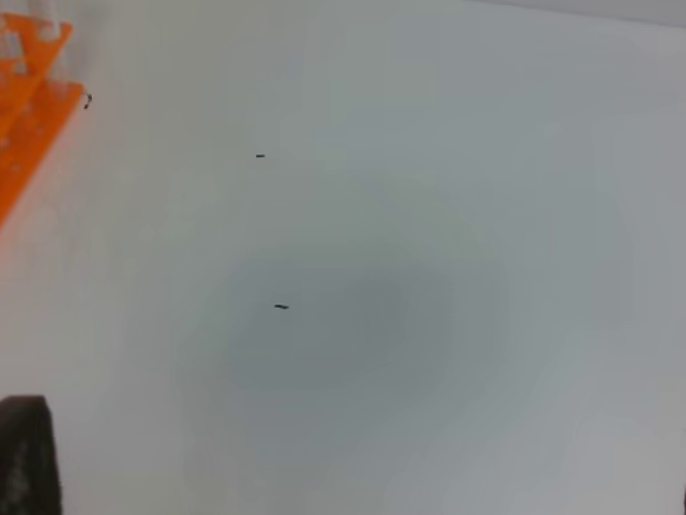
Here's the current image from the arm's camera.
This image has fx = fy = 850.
By what amount is the spot at (315, 202) deeper than the spot at (561, 462), in centimetres? Number only.
Answer:
10.5
So how far away from us is the spot at (320, 398) in this picture, in centimetres? Number only.
Answer:
44.2
Can you tell me whether the spot at (582, 89) or the spot at (493, 376) is closer to the camera?
Answer:
spot at (493, 376)
The spot at (259, 63) or the spot at (661, 305): which one is nearer the camera?
Answer:
spot at (661, 305)
What is the direct line distance between the spot at (582, 89) and the spot at (561, 462), in centimetres? Number only.
Answer:
31.5
